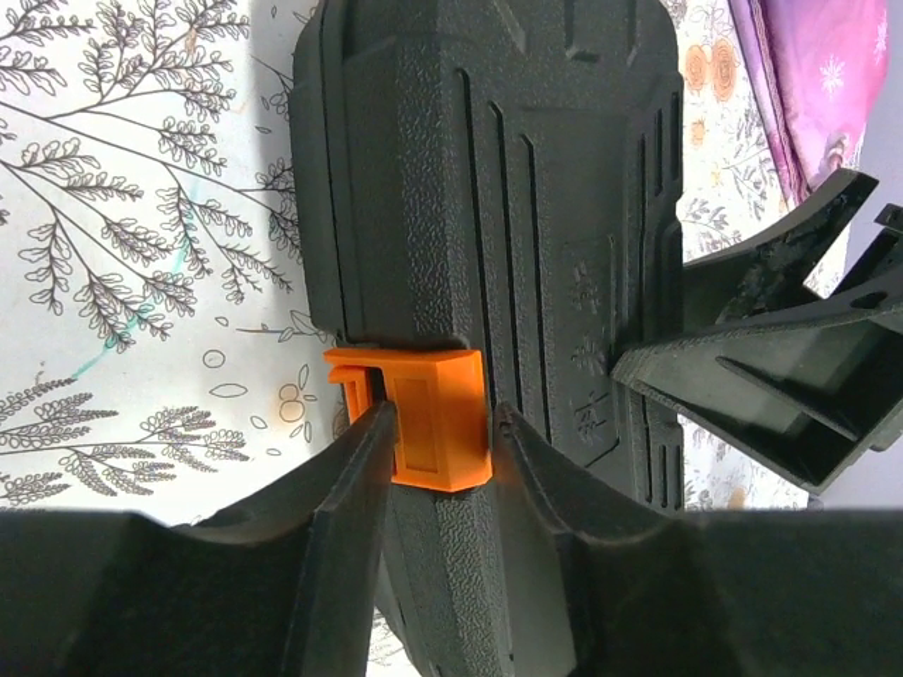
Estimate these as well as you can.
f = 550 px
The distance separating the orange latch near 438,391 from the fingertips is 0.013 m.
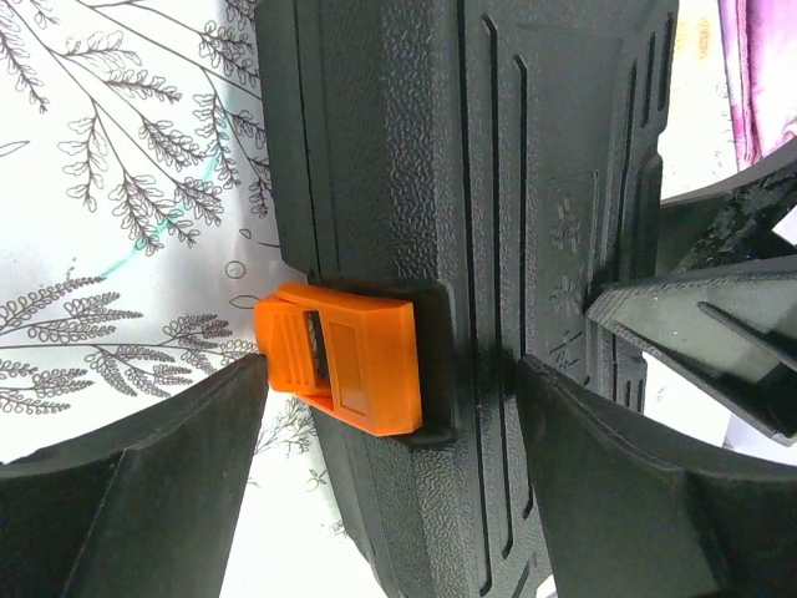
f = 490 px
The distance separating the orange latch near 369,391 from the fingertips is 0.030 m.
